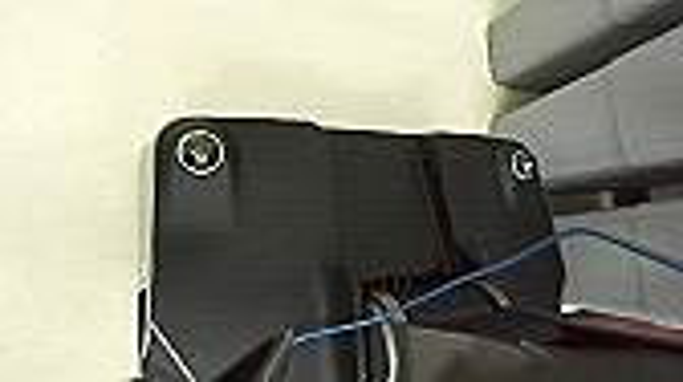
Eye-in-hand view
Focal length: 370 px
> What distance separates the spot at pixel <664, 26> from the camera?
The range from the camera to the spot at pixel <664, 26> is 787 millimeters.
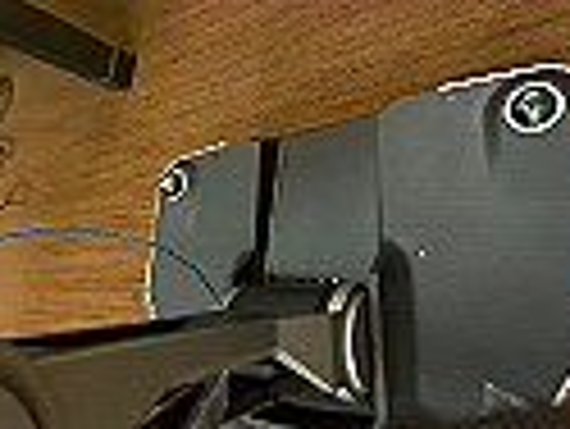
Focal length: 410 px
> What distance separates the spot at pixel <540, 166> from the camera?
The range from the camera to the spot at pixel <540, 166> is 422 millimeters.
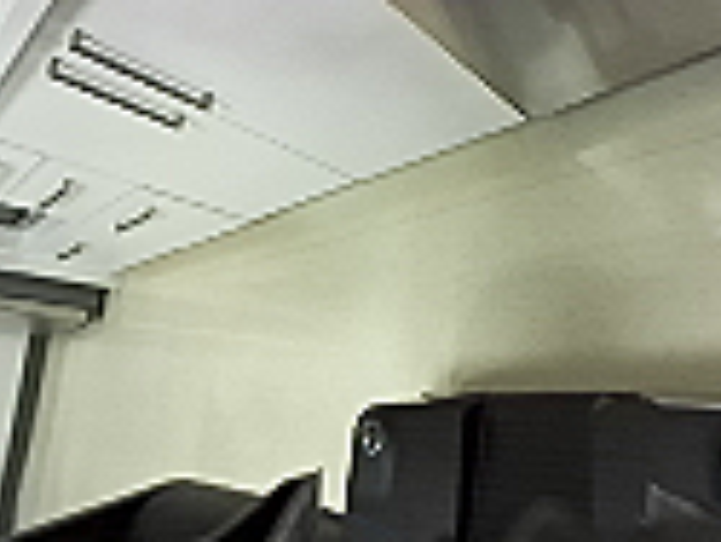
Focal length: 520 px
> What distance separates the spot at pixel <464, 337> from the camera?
The range from the camera to the spot at pixel <464, 337> is 1104 millimeters.
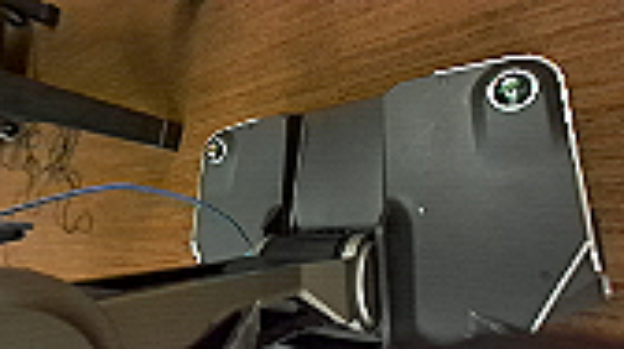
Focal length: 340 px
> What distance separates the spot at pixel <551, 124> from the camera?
The range from the camera to the spot at pixel <551, 124> is 406 millimeters.
